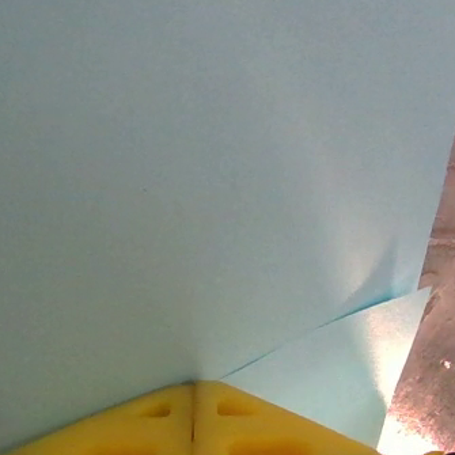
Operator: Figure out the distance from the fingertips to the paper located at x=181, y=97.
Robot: ~5.5 cm
